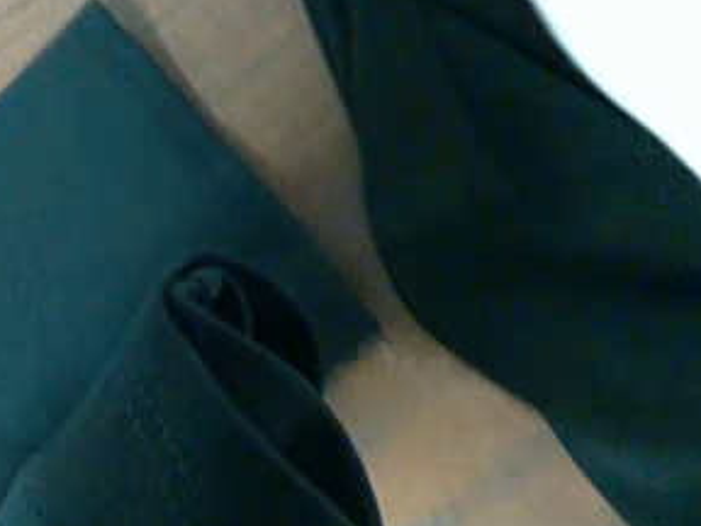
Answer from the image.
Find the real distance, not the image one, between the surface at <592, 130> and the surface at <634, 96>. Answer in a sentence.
Between the surface at <592, 130> and the surface at <634, 96>, the distance is 1 cm.

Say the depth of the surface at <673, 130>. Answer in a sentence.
In this image, the depth of the surface at <673, 130> is roughly 16 cm.

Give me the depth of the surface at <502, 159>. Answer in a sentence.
The surface at <502, 159> has a depth from the camera of 17 cm.

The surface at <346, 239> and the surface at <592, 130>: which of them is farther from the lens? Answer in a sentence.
When the surface at <346, 239> and the surface at <592, 130> are compared by camera distance, the farther is the surface at <346, 239>.

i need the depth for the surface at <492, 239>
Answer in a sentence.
The camera is separated from the surface at <492, 239> by 17 cm.

